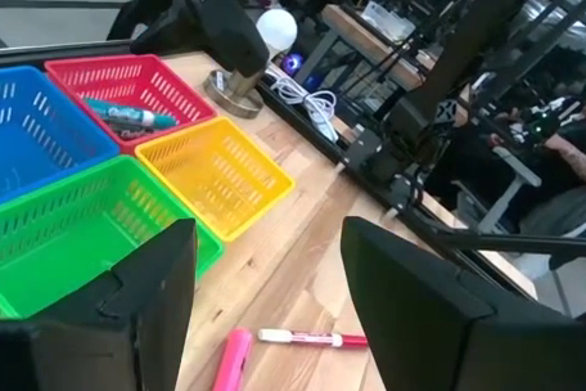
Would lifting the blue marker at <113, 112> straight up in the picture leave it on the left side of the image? yes
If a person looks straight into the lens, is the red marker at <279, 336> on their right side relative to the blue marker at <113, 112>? no
